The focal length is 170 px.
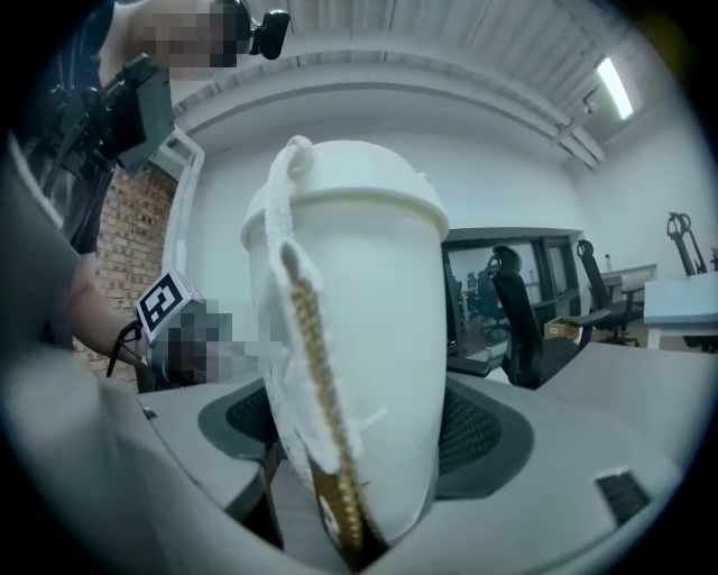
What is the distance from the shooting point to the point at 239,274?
39.74 inches

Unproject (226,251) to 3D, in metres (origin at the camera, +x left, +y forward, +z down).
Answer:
(0.957, 1.022, -0.251)

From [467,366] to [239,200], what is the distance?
169.0 centimetres

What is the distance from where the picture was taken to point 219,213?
1.050 metres

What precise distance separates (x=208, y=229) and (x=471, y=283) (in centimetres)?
228.2

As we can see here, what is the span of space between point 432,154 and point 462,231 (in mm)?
750

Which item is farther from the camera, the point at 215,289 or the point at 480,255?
the point at 480,255

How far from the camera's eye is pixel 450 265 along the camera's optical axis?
1308 millimetres

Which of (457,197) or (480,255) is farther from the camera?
(480,255)

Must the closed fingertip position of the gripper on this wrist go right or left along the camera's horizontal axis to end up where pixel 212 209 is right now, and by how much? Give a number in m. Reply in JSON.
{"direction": "left", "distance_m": 1.185}

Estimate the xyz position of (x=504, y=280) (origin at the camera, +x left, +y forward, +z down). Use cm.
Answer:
(-75.6, 72.1, -2.9)

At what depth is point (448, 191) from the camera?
1.147m

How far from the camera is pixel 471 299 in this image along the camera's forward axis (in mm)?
1366

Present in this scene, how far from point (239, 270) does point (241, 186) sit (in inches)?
27.49

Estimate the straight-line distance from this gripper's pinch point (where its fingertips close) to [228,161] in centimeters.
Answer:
196.0

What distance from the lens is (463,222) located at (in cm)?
111.8

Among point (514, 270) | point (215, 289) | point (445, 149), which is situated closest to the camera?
point (514, 270)

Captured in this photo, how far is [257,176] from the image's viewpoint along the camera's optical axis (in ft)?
3.588

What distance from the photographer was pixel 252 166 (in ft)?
3.620

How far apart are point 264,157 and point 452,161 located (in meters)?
1.639

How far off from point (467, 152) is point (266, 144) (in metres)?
1.880

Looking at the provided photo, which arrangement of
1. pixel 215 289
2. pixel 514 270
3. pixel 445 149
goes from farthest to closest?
pixel 445 149, pixel 215 289, pixel 514 270

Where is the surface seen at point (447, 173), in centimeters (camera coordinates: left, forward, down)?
(-73.8, 117.0, -94.2)

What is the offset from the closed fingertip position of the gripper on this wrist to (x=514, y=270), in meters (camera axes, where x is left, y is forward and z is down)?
(-0.769, 0.549, -0.130)

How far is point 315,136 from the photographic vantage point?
1.155m
